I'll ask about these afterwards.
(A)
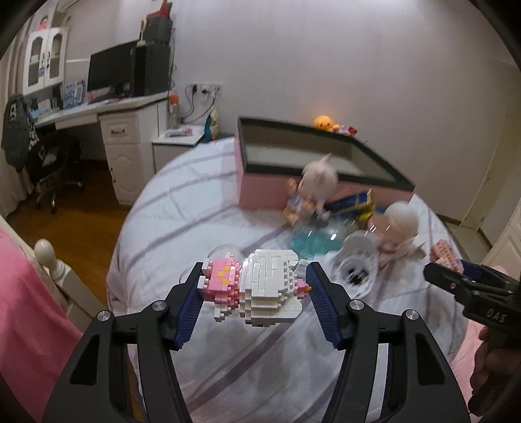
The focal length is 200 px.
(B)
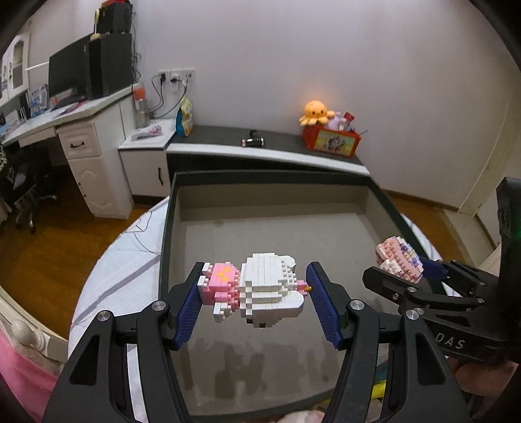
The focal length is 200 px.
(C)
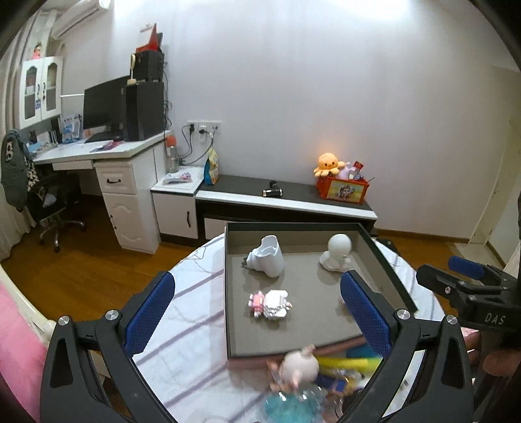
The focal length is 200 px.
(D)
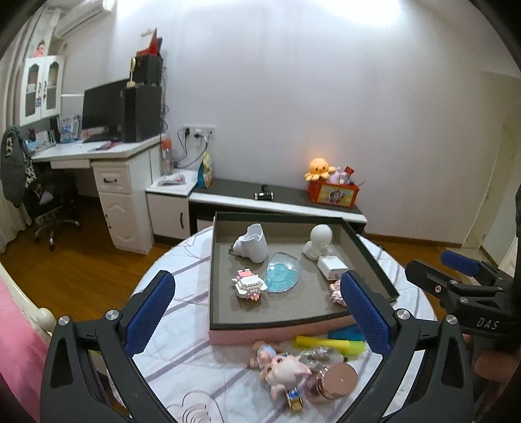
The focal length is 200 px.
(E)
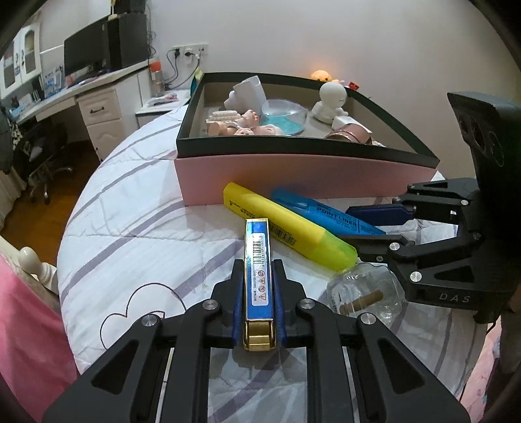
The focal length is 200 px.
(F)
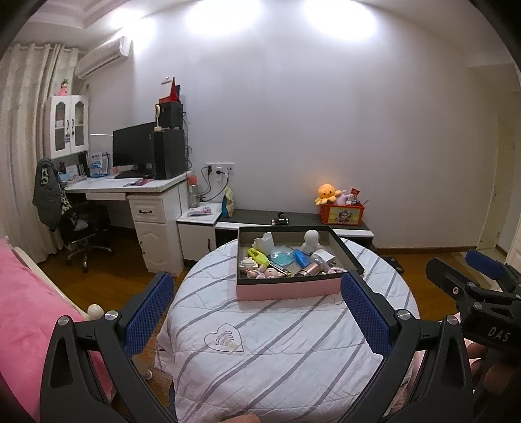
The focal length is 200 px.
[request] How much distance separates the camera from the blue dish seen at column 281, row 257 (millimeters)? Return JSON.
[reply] {"value_mm": 515}
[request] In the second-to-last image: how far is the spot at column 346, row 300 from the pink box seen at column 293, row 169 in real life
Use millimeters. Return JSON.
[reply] {"value_mm": 95}
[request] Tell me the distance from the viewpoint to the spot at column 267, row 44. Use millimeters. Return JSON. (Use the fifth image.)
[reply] {"value_mm": 929}
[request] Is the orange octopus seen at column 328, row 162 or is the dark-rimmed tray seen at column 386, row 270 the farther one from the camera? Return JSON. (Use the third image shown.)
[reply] {"value": "orange octopus"}
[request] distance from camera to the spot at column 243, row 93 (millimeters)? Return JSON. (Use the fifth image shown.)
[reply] {"value_mm": 220}
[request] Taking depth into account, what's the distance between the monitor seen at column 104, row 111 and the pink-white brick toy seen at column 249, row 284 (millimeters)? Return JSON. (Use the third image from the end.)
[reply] {"value_mm": 1615}
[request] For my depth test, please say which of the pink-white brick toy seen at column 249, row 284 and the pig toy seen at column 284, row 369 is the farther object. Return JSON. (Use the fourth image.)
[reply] {"value": "pink-white brick toy"}
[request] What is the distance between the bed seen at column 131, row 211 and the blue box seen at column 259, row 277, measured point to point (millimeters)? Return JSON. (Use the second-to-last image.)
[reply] {"value_mm": 114}
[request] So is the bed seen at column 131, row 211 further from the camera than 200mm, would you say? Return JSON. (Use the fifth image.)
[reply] {"value": false}
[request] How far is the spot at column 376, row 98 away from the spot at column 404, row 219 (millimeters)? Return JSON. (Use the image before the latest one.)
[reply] {"value_mm": 1548}
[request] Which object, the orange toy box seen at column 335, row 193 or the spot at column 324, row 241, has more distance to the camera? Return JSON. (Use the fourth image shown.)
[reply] {"value": "orange toy box seen at column 335, row 193"}
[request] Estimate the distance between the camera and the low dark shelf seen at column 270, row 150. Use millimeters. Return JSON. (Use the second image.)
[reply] {"value_mm": 1036}
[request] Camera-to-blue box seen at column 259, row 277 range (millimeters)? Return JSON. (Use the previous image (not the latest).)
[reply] {"value_mm": 101}
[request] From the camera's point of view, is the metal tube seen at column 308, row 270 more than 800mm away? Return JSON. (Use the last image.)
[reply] {"value": false}
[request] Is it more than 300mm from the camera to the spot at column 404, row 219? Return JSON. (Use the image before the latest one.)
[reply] {"value": false}
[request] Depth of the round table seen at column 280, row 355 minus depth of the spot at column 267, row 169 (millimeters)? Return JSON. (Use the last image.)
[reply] {"value_mm": -1309}
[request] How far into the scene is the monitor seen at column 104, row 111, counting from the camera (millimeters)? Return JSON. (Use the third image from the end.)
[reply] {"value_mm": 1037}
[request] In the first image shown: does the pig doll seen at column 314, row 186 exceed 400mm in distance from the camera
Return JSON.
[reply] {"value": false}
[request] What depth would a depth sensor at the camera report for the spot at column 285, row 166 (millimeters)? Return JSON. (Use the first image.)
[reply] {"value_mm": 209}
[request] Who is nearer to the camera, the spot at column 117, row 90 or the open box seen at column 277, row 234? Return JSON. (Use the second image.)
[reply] {"value": "open box seen at column 277, row 234"}
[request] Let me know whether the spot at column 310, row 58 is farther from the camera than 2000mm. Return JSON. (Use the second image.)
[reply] {"value": false}
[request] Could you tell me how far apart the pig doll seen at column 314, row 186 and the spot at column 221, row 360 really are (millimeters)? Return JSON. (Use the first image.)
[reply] {"value_mm": 165}
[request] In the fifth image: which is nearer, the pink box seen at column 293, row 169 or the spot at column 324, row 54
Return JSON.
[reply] {"value": "pink box seen at column 293, row 169"}
